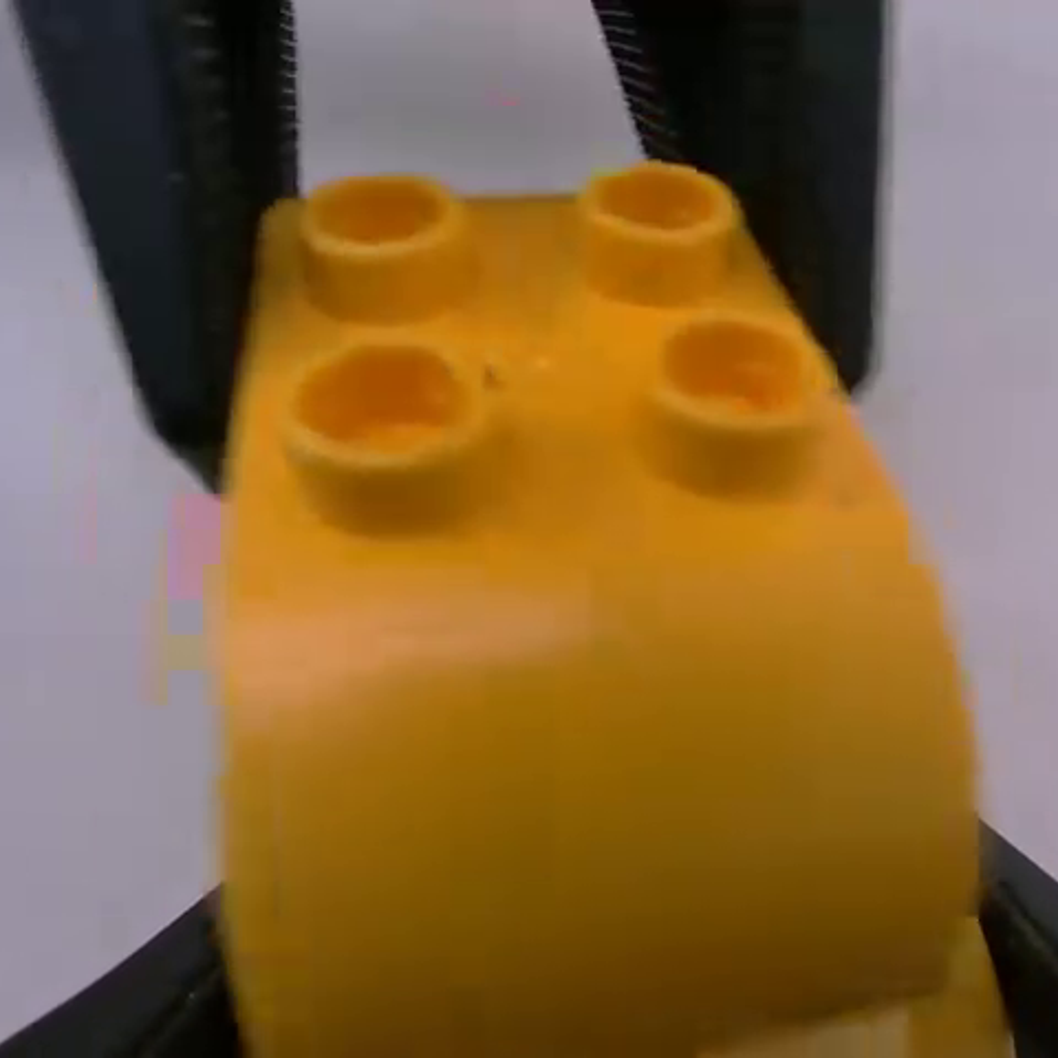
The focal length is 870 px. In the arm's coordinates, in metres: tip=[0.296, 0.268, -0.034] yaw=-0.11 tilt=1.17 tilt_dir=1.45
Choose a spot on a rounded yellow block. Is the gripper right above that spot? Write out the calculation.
Rounded yellow block: pixel (583, 748)
Where the gripper would land: (634, 856)
Gap right in the picture ≈ -0.004 m
Gap up in the picture ≈ -0.019 m, after correcting for the viewing angle (in raw pixels, the point is above the landing spot)
Picture right, in the arm's axes = (cos(yaw), sin(yaw)) = (cos(-0.11), sin(-0.11)) = (0.994, -0.110)
Picture up, in the arm's axes = (-sin(yaw), cos(yaw)) = (0.110, 0.994)
Move = gap right * picture right + gap up * picture up = -0.004 * (0.994, -0.110) + (-0.019) * (0.110, 0.994) = (-0.006, -0.018) m
Target = tip + move = (0.296, 0.268) + (-0.006, -0.018) = (0.290, 0.250) m
Length of the move = sqrt((-0.006)^2 + (-0.018)^2) = 0.019 m
Lined up (within 0.02 m)? 0.019 < 0.02, so yes
